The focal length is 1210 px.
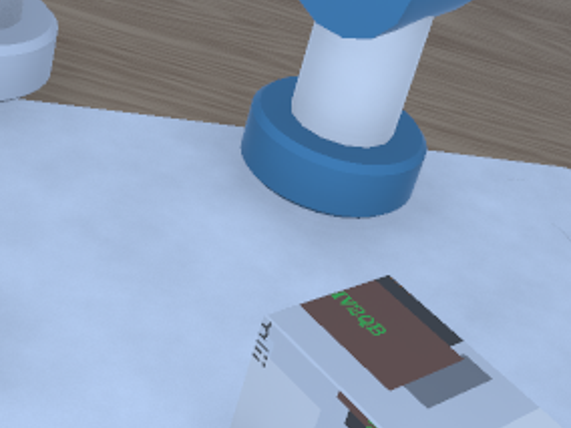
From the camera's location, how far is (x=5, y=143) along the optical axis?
0.633m

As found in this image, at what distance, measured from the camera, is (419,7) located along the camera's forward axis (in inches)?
23.11

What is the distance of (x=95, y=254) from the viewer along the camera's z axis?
57.5 cm

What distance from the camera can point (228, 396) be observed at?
51.6 centimetres
